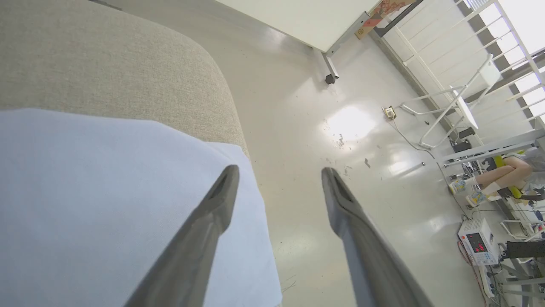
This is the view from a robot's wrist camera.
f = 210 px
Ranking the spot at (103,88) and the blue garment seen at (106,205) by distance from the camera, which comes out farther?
the spot at (103,88)
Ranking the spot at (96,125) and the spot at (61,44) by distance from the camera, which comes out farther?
the spot at (61,44)
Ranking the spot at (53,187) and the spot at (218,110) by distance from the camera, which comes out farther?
the spot at (218,110)
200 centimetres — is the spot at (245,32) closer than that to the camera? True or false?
true
